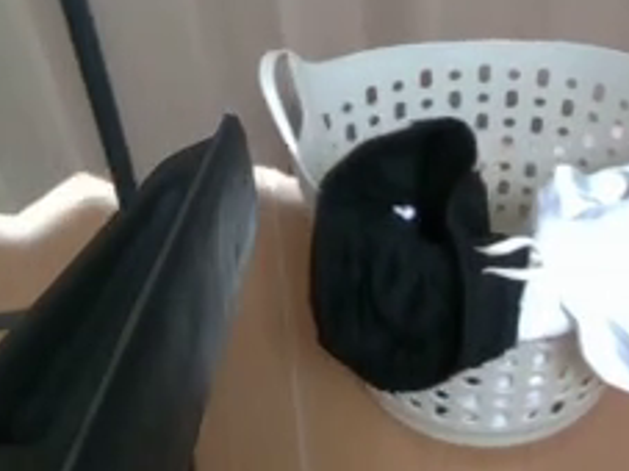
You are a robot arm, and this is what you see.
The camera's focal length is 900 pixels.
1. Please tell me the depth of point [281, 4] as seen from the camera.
114.5 cm
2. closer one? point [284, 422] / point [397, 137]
point [397, 137]
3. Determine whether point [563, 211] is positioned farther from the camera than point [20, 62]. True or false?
false
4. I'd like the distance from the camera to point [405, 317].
75.4 cm
